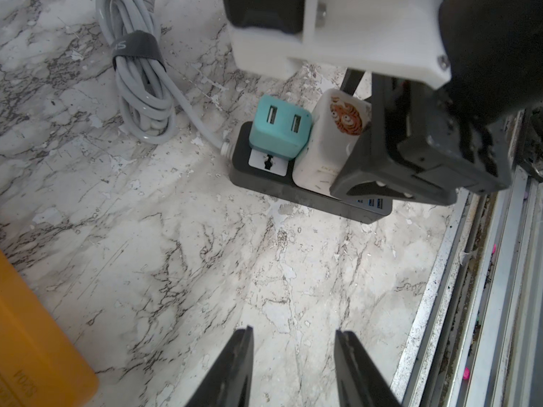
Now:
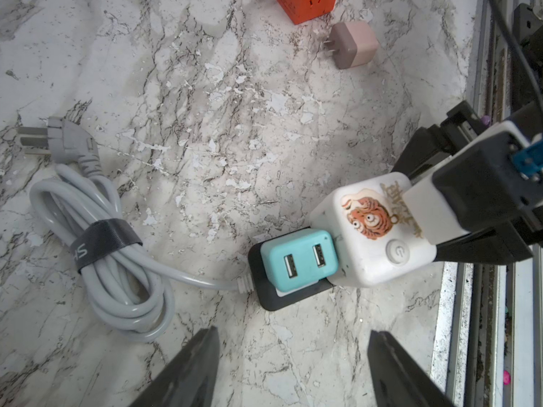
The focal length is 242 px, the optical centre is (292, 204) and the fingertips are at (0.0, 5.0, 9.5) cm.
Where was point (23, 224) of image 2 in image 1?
[88, 105]
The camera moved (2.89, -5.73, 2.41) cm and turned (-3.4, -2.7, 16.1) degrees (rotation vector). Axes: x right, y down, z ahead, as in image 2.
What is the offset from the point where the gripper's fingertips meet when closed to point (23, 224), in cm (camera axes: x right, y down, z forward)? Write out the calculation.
In image 1: (88, 105)
Lens distortion: small, but non-square pixels can throw off triangulation
Depth ≈ 19.4 cm
Right of the camera ≈ -21.7 cm
Down from the camera ≈ 1.5 cm
Offset = (right, down, depth) - fingertips = (-21.7, 1.5, 19.4) - (0.0, 5.0, 9.5) = (-21.7, -3.5, 9.9) cm
Between the fingers? no
